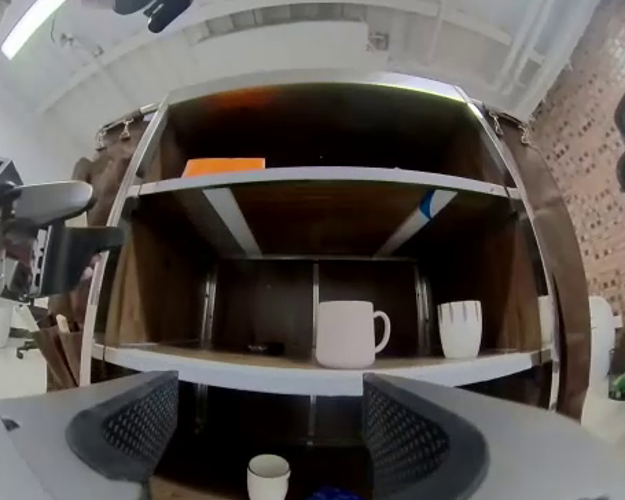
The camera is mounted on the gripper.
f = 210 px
Q: Tell me the distance from the viewpoint to the surface at (258, 323). Measure in cm. No need to be exact.
A: 61
Q: how far apart the surface at (258, 323) and the surface at (375, 363)
Measure in cm. No need to be exact.
A: 42
Q: Depth of the surface at (227, 291) from the viewer in cm? No need to be exact.
A: 64
Q: Let me know the depth of the surface at (425, 182). Measure in cm. No need to be exact.
A: 33
Q: In terms of distance from the camera, by what margin does the surface at (231, 287) exceed the surface at (375, 363) in cm? No need to be exact.
A: 35
